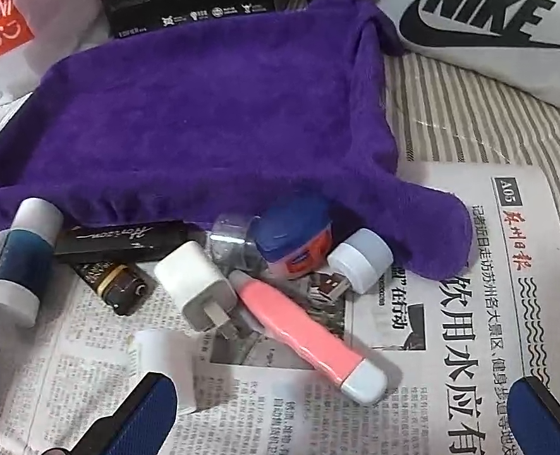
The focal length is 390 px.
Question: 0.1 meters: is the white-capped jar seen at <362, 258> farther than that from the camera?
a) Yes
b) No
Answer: a

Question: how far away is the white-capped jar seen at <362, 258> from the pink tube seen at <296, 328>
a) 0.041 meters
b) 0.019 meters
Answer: a

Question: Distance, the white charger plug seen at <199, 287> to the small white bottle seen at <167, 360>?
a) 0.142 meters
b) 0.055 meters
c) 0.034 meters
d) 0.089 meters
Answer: c

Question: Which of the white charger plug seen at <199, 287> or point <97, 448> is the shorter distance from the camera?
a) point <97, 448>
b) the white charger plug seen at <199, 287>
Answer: a

